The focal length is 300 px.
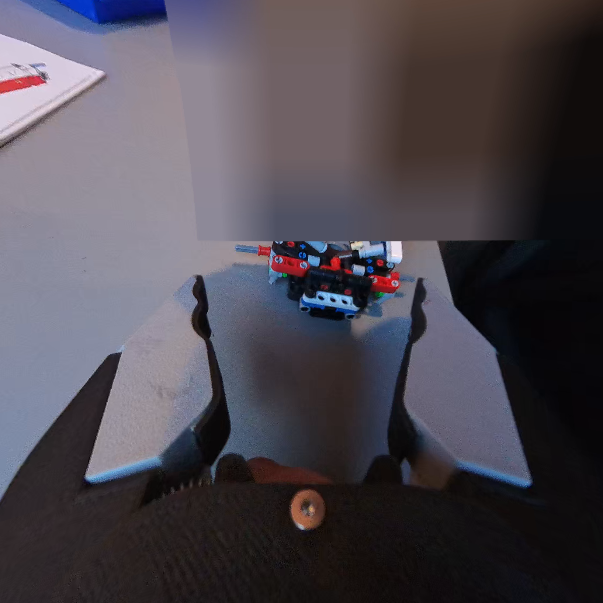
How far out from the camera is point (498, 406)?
70 mm

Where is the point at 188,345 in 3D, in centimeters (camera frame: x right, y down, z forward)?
(-3.4, 1.3, 9.1)

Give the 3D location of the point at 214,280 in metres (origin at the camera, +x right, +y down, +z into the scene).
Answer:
(-0.057, -0.014, 0.199)

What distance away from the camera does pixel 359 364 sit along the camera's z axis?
194 millimetres

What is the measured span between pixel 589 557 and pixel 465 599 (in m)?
0.025

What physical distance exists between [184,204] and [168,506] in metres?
0.218

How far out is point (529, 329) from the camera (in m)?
0.263

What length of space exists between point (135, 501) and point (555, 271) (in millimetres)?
314

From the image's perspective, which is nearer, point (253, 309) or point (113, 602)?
point (113, 602)

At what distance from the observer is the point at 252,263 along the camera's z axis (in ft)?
0.707

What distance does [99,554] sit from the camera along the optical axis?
0.150 ft

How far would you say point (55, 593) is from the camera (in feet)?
0.144

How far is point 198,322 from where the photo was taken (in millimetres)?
103

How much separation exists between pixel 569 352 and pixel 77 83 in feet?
1.567

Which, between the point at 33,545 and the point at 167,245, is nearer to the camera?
the point at 33,545

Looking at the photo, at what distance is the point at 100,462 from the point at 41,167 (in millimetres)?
239

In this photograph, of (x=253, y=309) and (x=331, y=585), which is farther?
(x=253, y=309)

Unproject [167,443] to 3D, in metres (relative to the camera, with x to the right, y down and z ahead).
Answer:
(-0.028, 0.030, 0.064)

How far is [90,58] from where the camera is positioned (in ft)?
0.973

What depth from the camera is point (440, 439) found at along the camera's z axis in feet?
0.207
